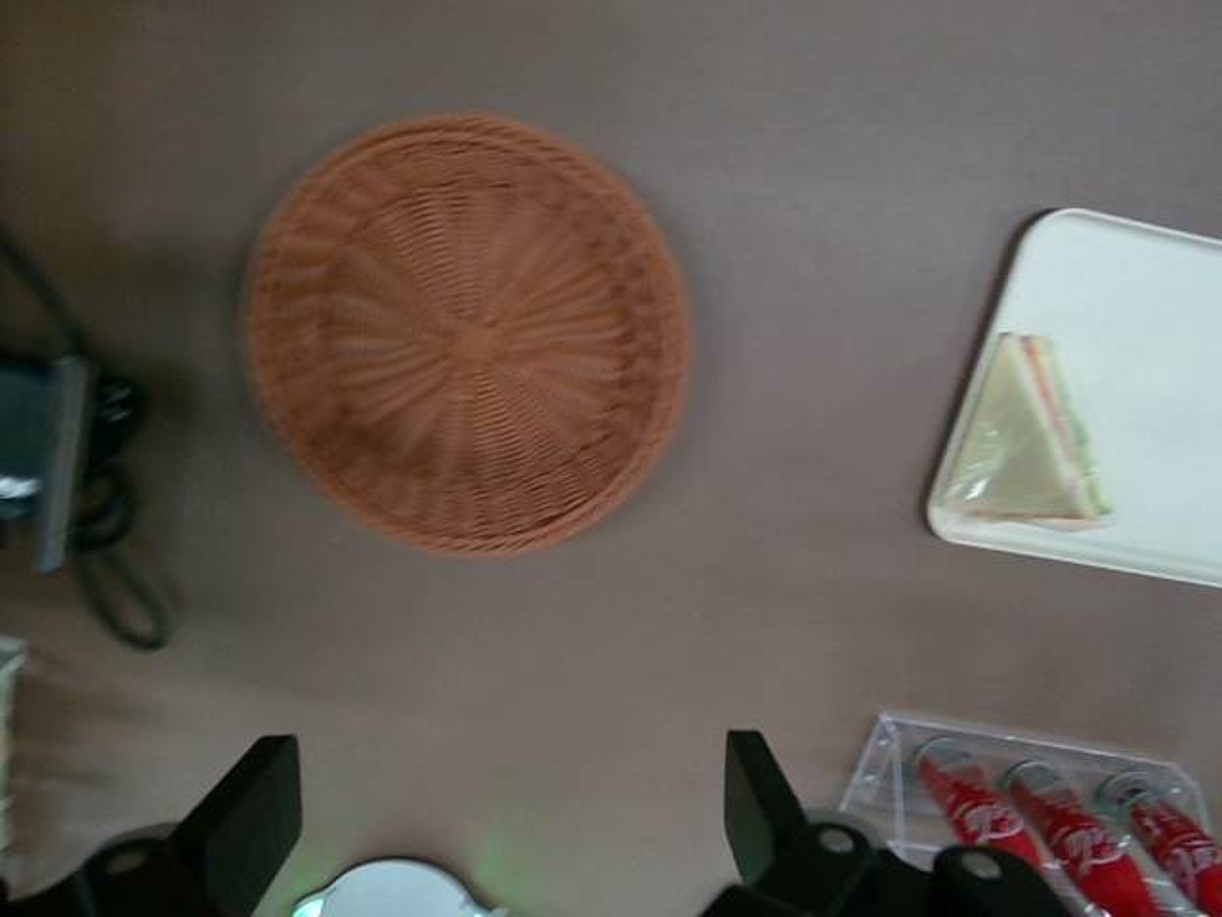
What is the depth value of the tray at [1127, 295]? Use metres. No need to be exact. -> Depth: 0.56 m.
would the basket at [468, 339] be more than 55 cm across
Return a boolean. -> false
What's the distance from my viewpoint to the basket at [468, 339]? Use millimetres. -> It's roughly 528 mm from the lens.
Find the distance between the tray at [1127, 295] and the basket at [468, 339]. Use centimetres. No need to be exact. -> approx 50 cm
